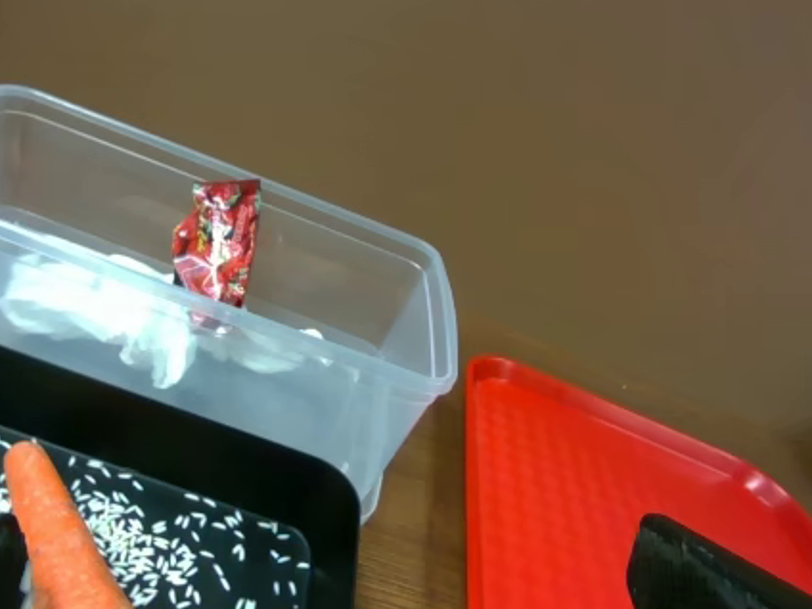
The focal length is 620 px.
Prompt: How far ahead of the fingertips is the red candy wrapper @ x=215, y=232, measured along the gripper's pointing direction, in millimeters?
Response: About 329 mm

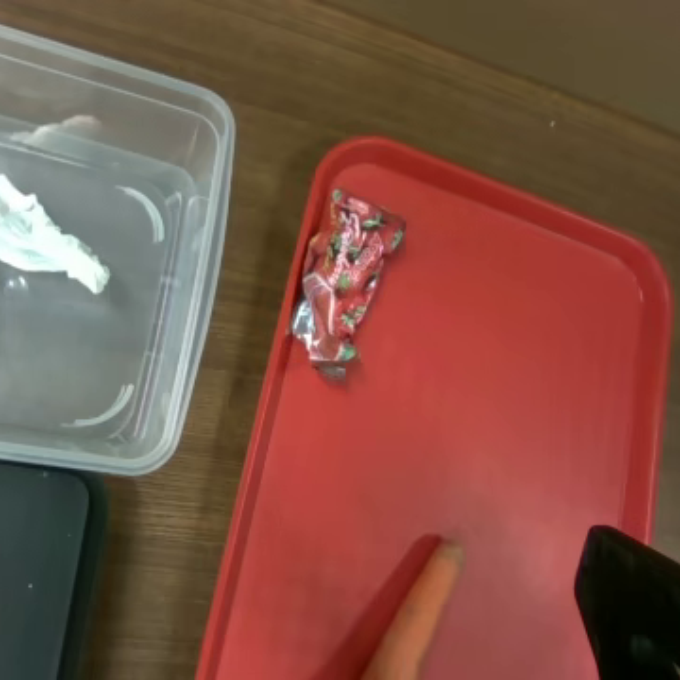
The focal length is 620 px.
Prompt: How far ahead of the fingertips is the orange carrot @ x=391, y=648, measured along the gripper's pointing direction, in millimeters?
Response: About 174 mm

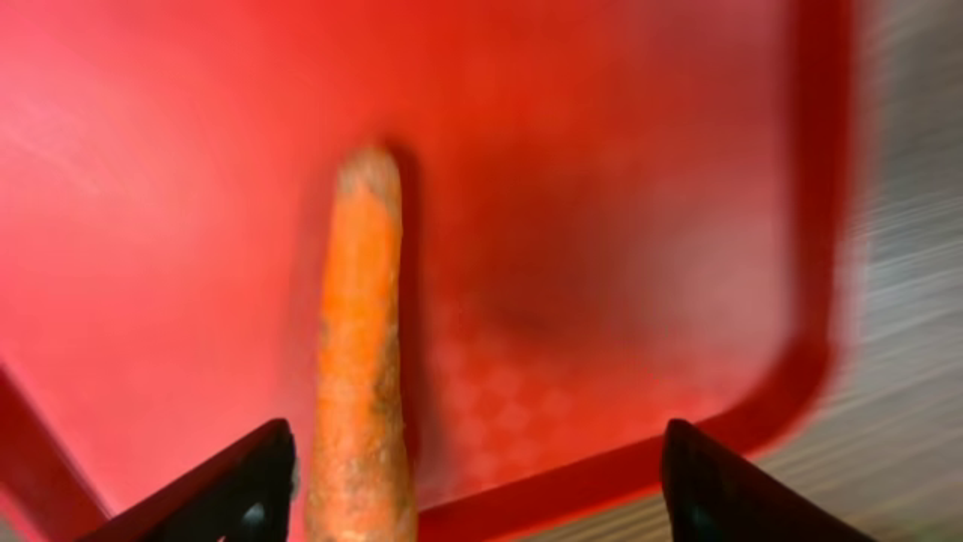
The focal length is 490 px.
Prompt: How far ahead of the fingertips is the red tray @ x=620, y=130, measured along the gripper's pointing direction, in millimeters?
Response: About 92 mm

